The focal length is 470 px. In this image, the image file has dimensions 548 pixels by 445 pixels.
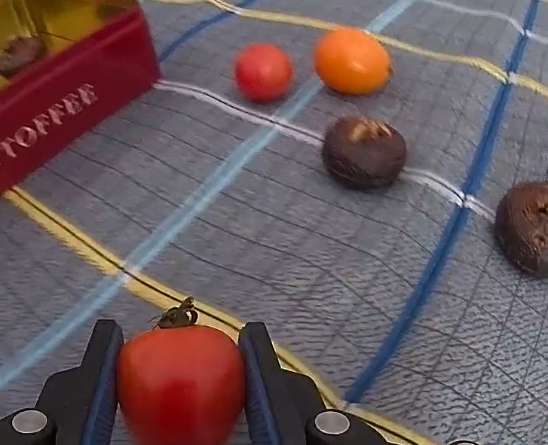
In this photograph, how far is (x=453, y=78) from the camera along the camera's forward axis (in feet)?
0.846

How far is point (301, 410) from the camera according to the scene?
89 mm

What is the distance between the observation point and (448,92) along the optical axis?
24.8cm

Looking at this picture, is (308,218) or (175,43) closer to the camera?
(308,218)

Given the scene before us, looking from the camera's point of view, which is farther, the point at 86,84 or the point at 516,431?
the point at 86,84

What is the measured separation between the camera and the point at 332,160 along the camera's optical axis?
0.651ft

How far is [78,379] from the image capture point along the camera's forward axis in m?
0.087

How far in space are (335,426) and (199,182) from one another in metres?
0.147

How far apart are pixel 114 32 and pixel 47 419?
0.212 meters

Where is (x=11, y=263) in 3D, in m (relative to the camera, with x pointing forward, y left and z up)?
(0.179, 0.114, -0.019)

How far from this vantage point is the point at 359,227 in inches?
7.37

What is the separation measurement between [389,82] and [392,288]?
0.456 ft

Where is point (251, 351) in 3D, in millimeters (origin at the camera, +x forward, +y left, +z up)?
(108, 5, -31)

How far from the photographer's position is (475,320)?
157 mm

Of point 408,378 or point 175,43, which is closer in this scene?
point 408,378

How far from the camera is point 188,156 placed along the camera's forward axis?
0.723ft

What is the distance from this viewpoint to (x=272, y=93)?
239 mm

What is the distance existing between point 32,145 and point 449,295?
0.206 metres

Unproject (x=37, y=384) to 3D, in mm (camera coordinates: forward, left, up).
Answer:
(141, 81, -59)

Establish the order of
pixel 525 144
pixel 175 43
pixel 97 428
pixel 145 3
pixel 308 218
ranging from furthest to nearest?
pixel 145 3, pixel 175 43, pixel 525 144, pixel 308 218, pixel 97 428

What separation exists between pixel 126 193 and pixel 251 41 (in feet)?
0.493

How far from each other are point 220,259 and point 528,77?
0.236 meters

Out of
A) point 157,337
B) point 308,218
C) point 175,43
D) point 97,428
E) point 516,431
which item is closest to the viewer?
point 97,428
